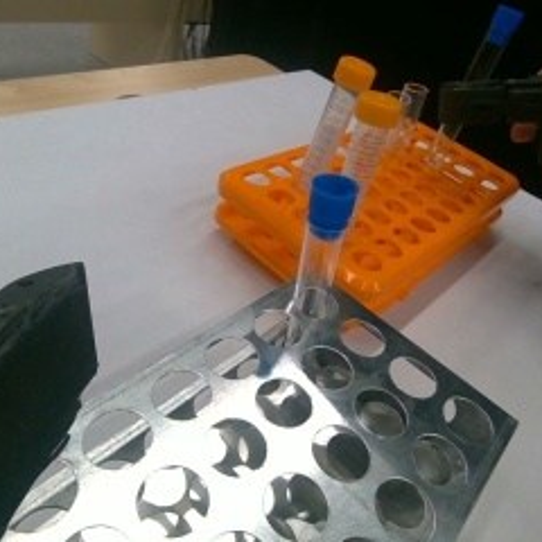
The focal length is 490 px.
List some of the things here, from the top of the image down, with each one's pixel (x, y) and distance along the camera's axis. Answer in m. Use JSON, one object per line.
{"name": "clear glass test tube", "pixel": [353, 75], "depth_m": 0.258}
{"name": "blue-capped test tube", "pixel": [333, 197], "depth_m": 0.159}

